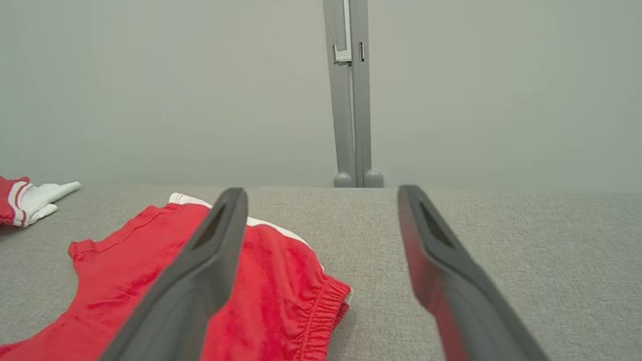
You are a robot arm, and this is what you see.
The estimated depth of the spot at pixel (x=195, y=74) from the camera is 720 mm.
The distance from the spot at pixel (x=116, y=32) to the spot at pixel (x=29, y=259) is 494 mm.
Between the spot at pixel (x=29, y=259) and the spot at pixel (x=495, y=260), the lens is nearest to the spot at pixel (x=495, y=260).
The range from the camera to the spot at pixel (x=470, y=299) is 72 mm.
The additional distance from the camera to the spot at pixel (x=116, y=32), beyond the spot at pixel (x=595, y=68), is 93 mm.
